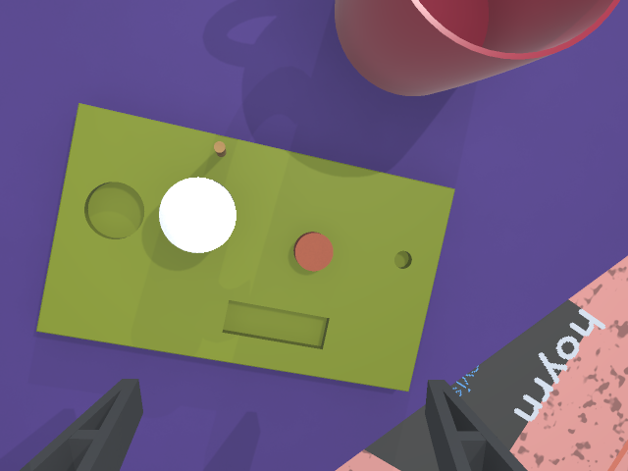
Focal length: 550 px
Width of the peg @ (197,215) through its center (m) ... 0.032 m
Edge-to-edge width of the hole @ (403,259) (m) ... 0.009 m
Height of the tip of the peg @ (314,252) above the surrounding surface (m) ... 0.007 m
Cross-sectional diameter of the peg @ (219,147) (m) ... 0.004 m
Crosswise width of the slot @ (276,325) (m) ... 0.016 m
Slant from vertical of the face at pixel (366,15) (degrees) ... 2°
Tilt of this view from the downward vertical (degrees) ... 10°
